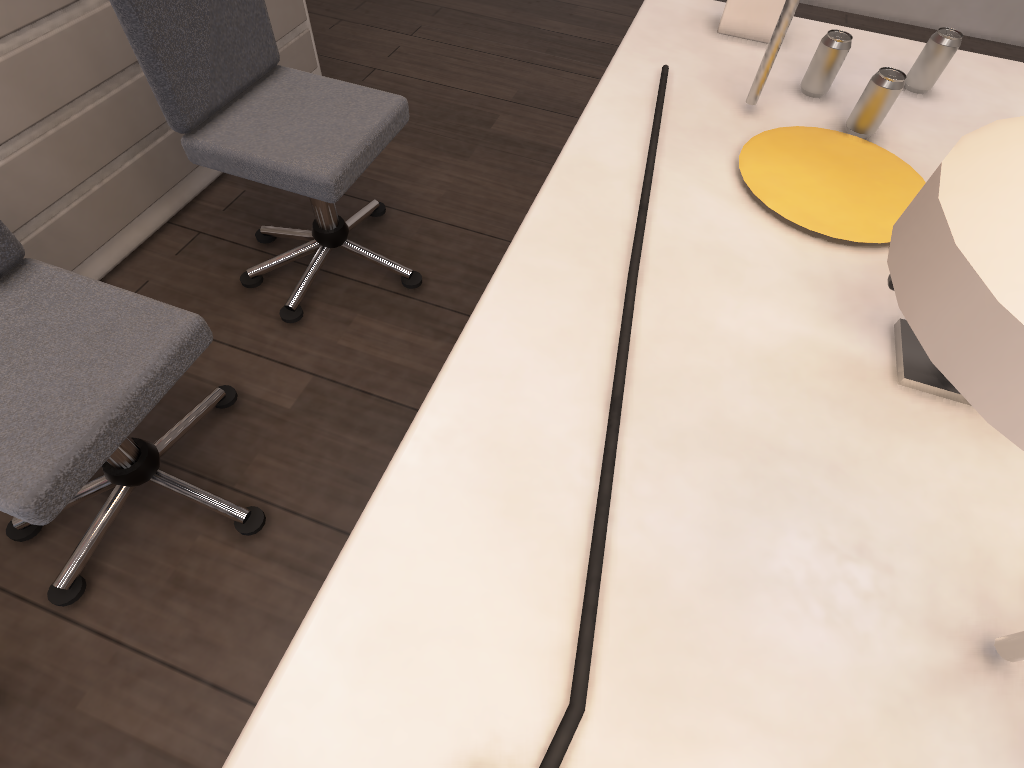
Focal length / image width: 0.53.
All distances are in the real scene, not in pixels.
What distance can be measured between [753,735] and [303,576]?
41.96 inches

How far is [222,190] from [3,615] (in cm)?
151.9

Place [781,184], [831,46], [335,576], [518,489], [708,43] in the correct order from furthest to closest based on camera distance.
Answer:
[708,43], [831,46], [781,184], [518,489], [335,576]

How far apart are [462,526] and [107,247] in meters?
1.794

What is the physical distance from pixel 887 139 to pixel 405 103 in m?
1.197

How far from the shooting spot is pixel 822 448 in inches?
28.23

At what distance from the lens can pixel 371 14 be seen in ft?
9.882

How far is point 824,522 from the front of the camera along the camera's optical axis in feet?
2.160

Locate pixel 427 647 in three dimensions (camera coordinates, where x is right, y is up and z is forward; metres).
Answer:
(-0.085, -0.265, 0.558)

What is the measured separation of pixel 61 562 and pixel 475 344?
1.218 metres

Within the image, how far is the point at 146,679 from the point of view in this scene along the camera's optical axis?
3.832 feet

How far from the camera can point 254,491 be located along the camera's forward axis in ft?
4.655

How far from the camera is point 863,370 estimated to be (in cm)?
79.6

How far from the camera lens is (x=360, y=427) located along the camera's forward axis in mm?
1542

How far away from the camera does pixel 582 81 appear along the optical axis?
2715 millimetres

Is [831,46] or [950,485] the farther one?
[831,46]

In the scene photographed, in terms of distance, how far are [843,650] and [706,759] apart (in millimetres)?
189

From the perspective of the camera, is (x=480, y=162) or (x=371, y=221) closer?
(x=371, y=221)

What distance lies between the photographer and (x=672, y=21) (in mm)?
1433

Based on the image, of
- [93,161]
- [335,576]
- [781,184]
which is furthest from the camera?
[93,161]

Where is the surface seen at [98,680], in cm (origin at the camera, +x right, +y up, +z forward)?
(-86.7, -62.2, 116.2)

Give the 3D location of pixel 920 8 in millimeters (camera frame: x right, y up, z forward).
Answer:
(2391, 2198, 3244)

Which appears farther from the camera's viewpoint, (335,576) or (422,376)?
(422,376)
